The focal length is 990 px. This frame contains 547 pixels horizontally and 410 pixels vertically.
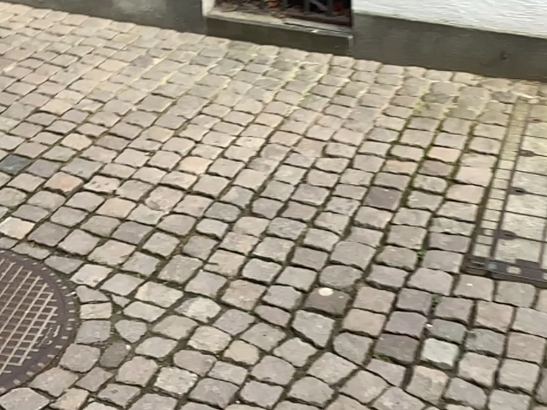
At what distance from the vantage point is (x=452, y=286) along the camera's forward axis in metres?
2.61

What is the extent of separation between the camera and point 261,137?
332 cm

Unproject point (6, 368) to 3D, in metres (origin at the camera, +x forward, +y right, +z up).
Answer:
(2.26, -0.60, -0.37)

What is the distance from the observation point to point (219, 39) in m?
3.99

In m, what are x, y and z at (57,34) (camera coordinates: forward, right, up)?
(3.99, -0.88, 0.69)

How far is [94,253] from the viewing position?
274 centimetres

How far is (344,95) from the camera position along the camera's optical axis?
3.59m

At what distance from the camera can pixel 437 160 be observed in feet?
10.4

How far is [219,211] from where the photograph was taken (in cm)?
293

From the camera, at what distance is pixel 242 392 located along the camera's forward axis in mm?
2234

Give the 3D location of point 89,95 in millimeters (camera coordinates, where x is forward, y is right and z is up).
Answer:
(3548, -661, 394)

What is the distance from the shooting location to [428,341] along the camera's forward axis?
2418mm

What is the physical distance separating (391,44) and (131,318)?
181 cm
